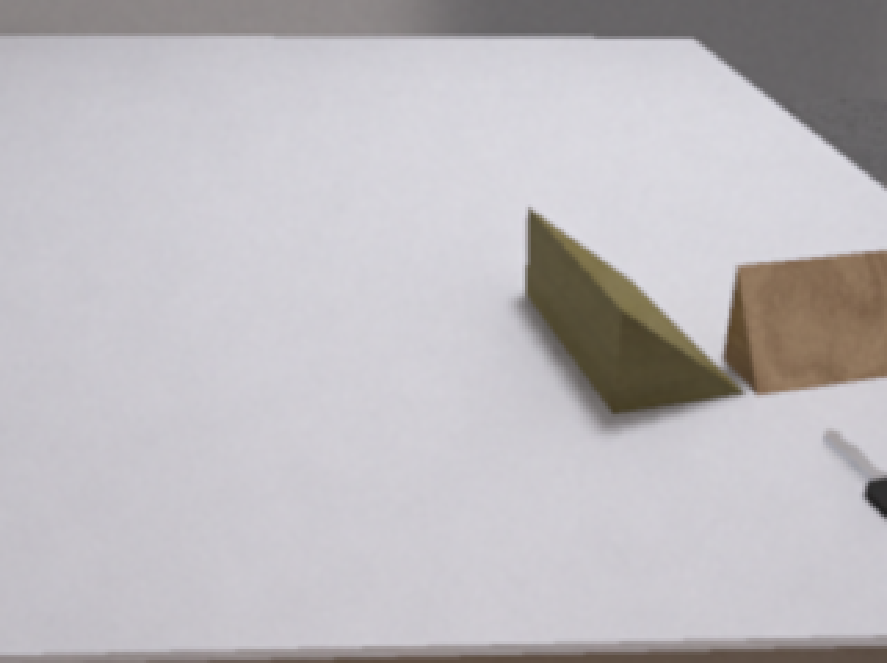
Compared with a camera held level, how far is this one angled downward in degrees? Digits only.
27

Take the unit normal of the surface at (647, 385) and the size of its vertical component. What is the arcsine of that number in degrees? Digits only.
0

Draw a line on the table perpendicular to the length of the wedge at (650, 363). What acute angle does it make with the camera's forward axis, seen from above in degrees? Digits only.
77

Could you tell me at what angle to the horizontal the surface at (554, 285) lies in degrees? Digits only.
90

